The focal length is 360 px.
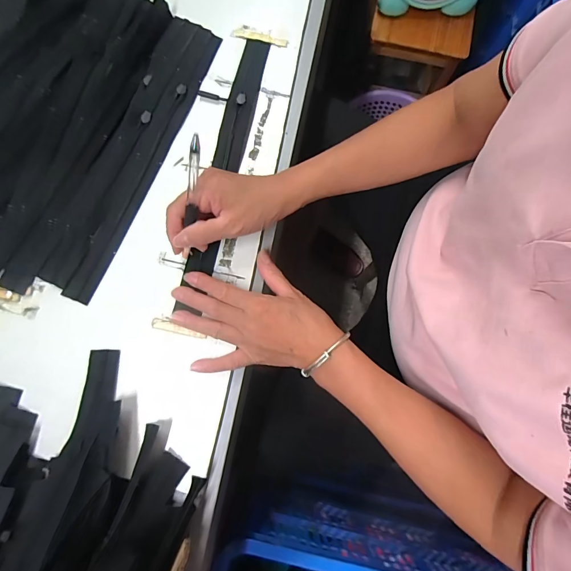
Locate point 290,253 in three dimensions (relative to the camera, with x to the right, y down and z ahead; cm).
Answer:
(1.5, -9.5, 107.8)

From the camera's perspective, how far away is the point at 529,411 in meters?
0.21

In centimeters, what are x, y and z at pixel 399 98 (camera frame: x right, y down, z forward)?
(30.5, -50.2, 96.2)

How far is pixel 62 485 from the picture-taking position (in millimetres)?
321

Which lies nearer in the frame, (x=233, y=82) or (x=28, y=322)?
(x=28, y=322)

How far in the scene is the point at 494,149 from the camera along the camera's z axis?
0.856ft

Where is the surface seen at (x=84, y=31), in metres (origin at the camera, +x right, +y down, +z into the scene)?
(-0.228, -0.289, 0.408)

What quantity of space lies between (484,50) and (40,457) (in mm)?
1279

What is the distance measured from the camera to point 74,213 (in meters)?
0.39

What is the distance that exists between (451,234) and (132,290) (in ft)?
1.08

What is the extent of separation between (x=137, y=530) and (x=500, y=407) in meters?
0.32

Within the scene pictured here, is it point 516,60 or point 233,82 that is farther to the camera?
point 233,82

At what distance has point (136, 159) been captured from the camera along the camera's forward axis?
0.41 m

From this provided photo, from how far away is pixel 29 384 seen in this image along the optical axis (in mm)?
368

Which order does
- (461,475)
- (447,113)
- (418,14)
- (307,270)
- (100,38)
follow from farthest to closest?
(307,270) → (418,14) → (100,38) → (447,113) → (461,475)

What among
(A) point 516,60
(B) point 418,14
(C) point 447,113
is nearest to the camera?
(A) point 516,60

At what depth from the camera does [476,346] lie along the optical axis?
258 mm

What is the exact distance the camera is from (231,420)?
1.242 ft

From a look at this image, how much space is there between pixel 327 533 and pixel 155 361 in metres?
0.43

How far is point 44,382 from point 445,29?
39.66 inches

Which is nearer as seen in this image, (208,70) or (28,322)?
(28,322)

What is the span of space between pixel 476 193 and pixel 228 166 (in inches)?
10.90

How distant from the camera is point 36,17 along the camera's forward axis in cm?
39.2
